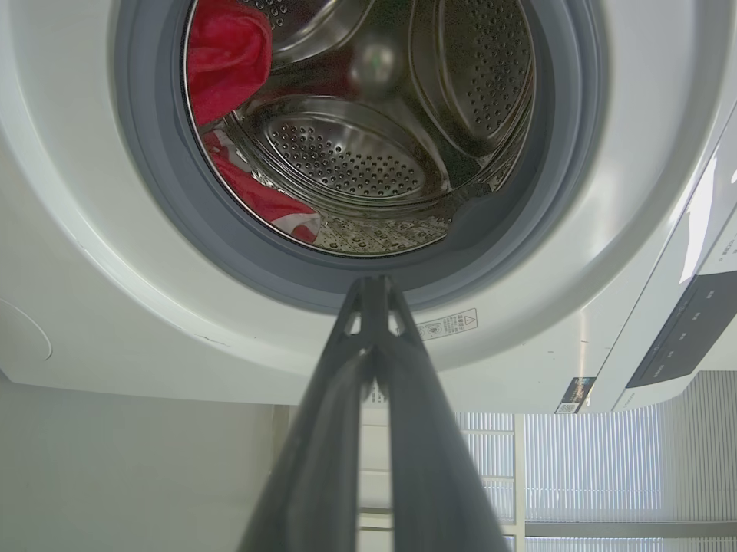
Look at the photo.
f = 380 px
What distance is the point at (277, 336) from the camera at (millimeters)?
Around 395 millimetres
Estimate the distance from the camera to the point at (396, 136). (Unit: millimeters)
Around 648 millimetres
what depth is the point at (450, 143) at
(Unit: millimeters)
Around 628 millimetres
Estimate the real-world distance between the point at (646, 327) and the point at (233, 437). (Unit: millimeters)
Around 1216 millimetres
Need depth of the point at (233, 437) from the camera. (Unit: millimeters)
Around 1223 millimetres
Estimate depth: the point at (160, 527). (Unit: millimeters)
Around 845 millimetres
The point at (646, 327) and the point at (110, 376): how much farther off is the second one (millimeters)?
Around 105 millimetres
